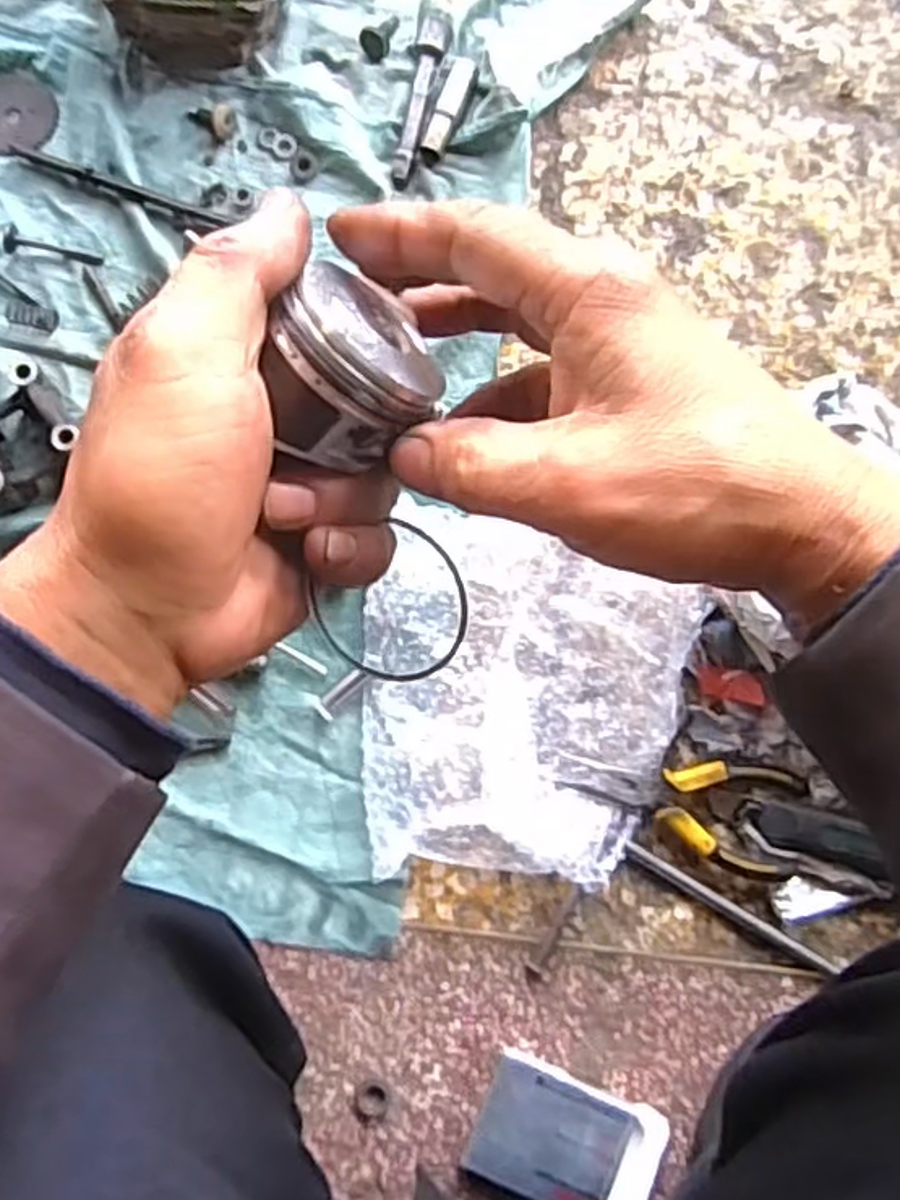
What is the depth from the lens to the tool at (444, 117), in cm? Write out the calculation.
Edges: (467, 56), (429, 165)
True span across the view ≈ 8.6 cm
Apparent span = sqrt((467 - 429)^2 + (165 - 56)^2) = 115 px
Focal length ≈ 960 px
Distance = focal length * true span / apparent span = 960 * 8.6 / 115 = 71.8 cm
